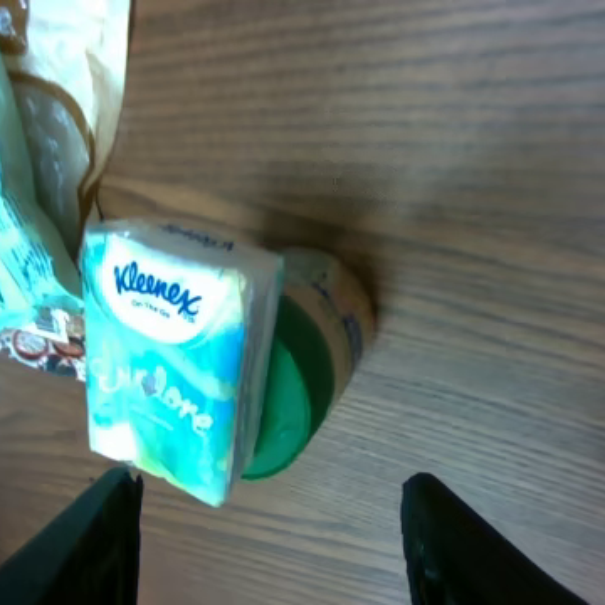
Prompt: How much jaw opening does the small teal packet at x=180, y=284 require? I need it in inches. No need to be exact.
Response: 2 inches

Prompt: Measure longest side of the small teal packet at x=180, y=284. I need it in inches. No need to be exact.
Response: 3 inches

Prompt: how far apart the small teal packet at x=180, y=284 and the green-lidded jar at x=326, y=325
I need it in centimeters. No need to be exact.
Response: 7 centimeters

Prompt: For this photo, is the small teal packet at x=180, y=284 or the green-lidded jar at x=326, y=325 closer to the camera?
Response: The small teal packet

